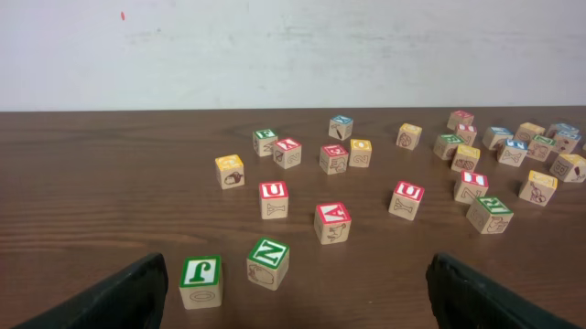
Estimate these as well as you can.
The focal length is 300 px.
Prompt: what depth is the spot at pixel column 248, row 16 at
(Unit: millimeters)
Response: 520 millimeters

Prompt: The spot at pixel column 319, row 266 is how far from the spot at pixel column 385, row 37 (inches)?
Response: 18.4 inches

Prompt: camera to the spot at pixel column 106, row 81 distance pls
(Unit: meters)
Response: 0.547 meters

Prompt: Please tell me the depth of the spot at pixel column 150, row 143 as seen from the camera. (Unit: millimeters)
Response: 472 millimeters

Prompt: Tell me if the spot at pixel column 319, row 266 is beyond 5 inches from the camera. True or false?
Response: true

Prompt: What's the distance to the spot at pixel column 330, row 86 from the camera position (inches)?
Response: 23.8 inches

